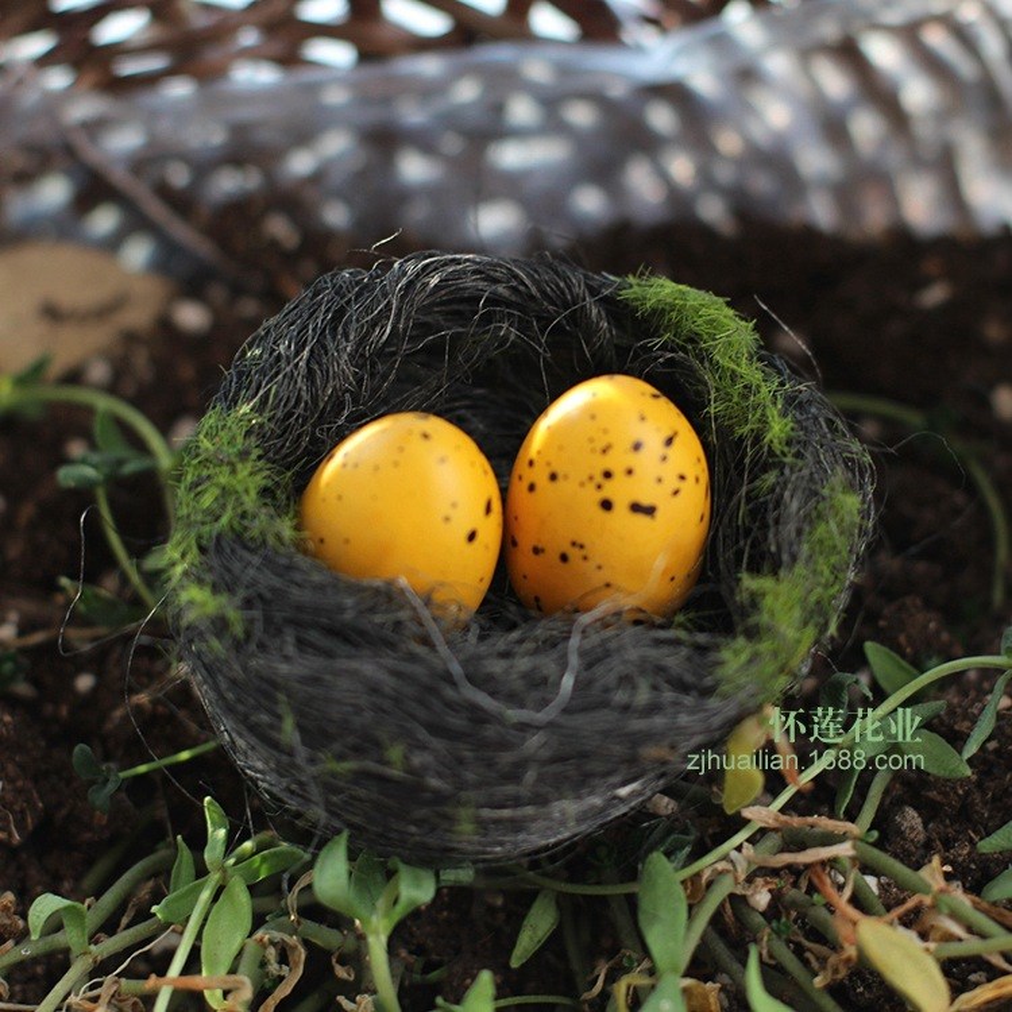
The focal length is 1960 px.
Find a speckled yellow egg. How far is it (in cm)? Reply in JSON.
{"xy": [607, 502], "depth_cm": 20.9}
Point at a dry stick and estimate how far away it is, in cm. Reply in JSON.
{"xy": [150, 204], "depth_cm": 31.7}
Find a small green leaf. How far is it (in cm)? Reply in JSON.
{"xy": [663, 914], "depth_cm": 19.1}
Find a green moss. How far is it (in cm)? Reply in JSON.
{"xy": [224, 510], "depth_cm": 20.5}
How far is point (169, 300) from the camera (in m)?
0.312
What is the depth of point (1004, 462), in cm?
29.4
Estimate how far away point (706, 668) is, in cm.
19.4
